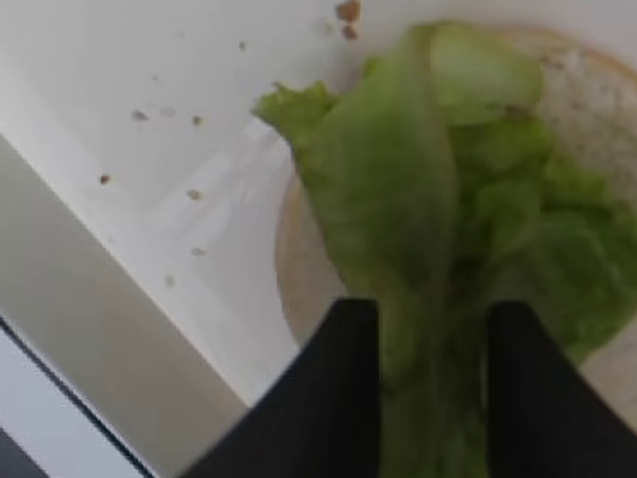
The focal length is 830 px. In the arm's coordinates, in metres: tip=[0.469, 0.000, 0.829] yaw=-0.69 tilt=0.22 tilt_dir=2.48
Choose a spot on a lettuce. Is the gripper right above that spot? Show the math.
Lettuce: at (456, 239)
Where the gripper would land: (443, 338)
Gap right in the image ≈ 0.001 m
Gap up in the image ≈ 0.013 m
Image right, in the arm's axes = (cos(yaw), sin(yaw)) = (cos(-0.69), sin(-0.69)) = (0.771, -0.637)
Image up, in the arm's axes = (-sin(yaw), cos(yaw)) = (0.637, 0.771)
Move = gap right × image right + gap up × image up = 0.001 × (0.771, -0.637) + 0.013 × (0.637, 0.771) = (0.009, 0.009) m
New position = tip + move = (0.469, 0.000) + (0.009, 0.009) = (0.478, 0.009) m
Distance to move = √(0.009² + 0.009²) = 0.013 m
Lined up (within 0.02 m)? 0.013 < 0.02, so yes
